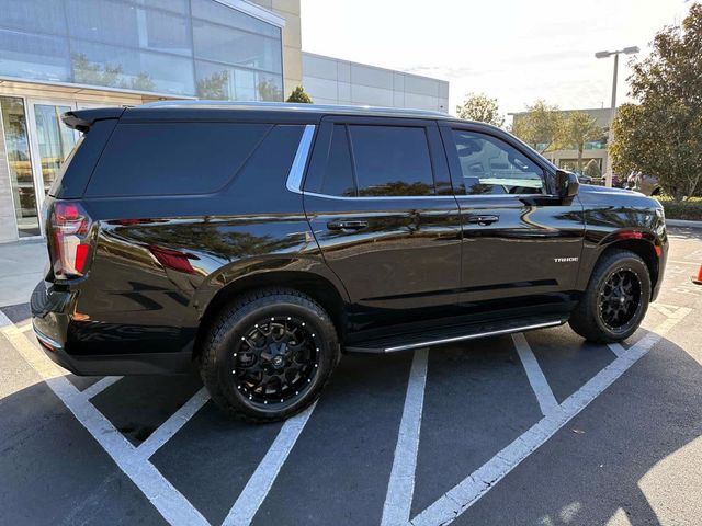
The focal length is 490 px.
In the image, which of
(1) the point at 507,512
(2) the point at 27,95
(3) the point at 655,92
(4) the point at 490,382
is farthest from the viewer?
(3) the point at 655,92

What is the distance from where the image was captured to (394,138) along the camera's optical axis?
11.5 ft

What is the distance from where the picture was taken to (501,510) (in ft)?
7.88

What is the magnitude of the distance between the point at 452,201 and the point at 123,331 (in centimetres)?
233

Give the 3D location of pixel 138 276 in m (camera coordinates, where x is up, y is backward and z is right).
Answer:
(-0.08, -2.74, -1.19)

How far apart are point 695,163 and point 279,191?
1499 cm

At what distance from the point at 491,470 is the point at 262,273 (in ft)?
5.71

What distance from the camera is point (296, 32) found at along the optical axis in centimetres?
1683

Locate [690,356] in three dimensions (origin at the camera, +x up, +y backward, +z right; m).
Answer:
(-0.81, -4.25, 2.95)

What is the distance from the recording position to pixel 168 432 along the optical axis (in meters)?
3.13

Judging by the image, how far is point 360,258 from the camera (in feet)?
10.6

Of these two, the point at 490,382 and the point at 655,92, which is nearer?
the point at 490,382

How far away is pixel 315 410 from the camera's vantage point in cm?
340

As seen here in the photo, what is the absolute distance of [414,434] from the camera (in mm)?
3078

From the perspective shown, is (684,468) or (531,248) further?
(531,248)

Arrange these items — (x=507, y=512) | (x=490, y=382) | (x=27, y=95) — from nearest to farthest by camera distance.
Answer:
(x=507, y=512), (x=490, y=382), (x=27, y=95)

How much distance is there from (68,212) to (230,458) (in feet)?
5.44

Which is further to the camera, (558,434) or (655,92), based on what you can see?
(655,92)

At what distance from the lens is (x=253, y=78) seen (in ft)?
44.9

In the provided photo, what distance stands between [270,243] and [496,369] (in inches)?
87.1

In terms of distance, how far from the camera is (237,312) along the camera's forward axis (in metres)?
2.98

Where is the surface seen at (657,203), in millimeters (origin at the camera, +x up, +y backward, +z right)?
(550, -4500, 2823)

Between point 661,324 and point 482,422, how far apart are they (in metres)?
3.10
